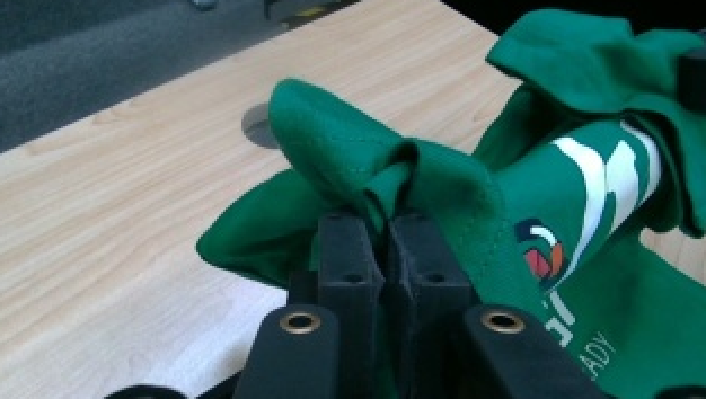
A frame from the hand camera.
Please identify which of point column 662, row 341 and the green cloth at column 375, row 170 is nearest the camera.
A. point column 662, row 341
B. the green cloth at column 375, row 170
B
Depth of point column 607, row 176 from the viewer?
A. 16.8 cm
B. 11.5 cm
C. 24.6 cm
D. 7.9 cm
A
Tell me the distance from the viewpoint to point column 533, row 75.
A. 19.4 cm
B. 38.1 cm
A
